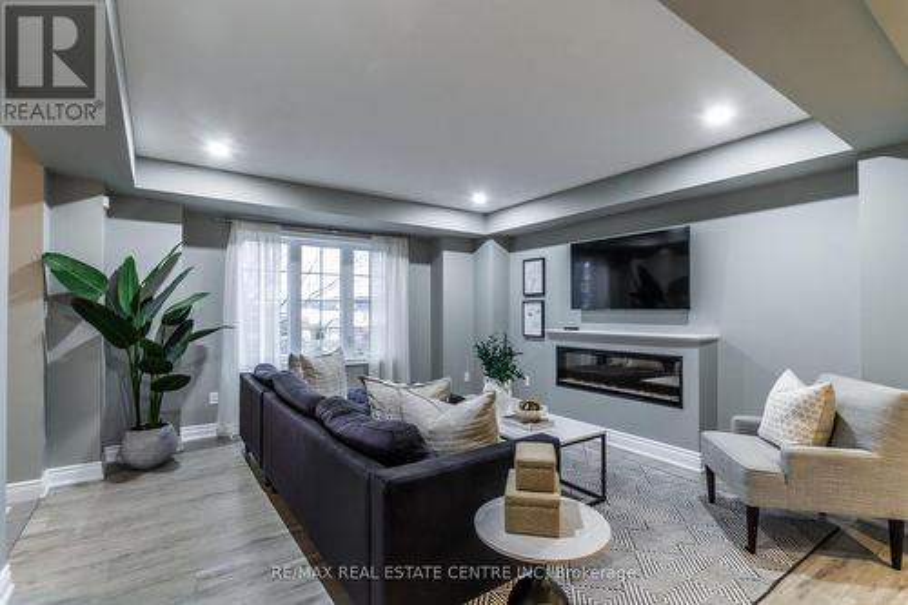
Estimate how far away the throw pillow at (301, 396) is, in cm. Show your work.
Edges: (274, 375), (316, 408)
Actual span ≈ 33.0 cm
Span in the image = √((316 − 274)² + (408 − 375)²) = 53 px
Focal length ≈ 430 px
Distance from the camera = focal length × actual span / span in the image = 430 × 33.0 / 53 = 267.7 cm
